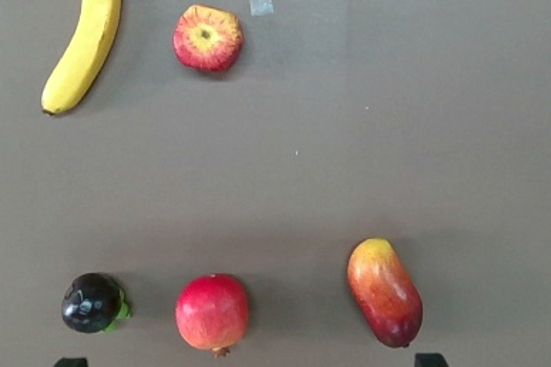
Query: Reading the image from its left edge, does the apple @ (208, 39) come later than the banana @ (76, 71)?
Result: yes
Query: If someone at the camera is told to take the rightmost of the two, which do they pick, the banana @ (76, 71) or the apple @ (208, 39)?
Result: the apple
